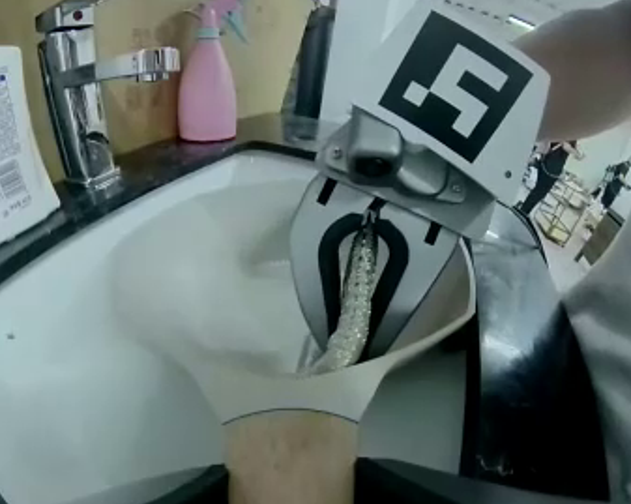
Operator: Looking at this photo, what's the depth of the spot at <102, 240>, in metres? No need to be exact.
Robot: It's roughly 0.22 m from the lens.
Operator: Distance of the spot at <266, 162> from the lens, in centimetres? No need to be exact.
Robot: I'd say 41 cm.
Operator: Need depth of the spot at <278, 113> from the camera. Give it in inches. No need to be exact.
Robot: Depth: 26 in.
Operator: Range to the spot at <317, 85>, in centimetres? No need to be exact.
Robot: Its depth is about 154 cm.
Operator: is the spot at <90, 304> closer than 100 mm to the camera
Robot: no
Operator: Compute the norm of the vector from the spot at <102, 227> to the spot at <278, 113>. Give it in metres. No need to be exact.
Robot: The distance is about 0.53 m.
